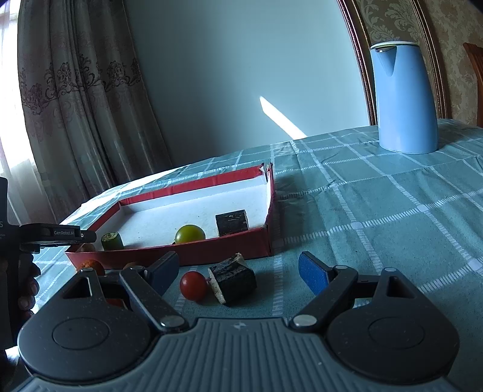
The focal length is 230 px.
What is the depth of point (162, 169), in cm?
137.8
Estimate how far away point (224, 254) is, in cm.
21.6
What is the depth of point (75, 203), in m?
0.879
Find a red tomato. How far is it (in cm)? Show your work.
Position in the image: (194, 285)
Opposite edges: (182, 276), (205, 297)
Apparent span = sqrt((205 - 182)^2 + (297 - 276)^2) = 31 px
Physical span: about 2.6 cm
Depth = focal length * physical span / apparent span = 230 * 2.6 / 31 = 19.3 cm
